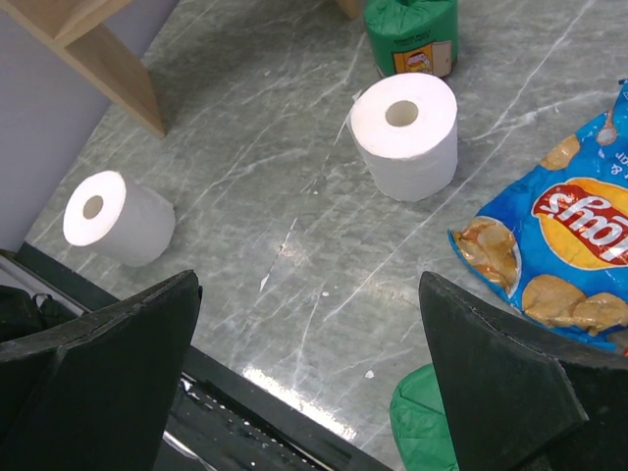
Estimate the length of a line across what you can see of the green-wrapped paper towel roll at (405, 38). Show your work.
Real size ≈ 11.1 cm
Endpoints: (369, 38), (457, 38)
Size in the image = 457 - 369 = 88 px
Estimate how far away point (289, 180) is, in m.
0.55
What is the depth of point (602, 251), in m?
0.37
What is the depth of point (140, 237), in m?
0.54
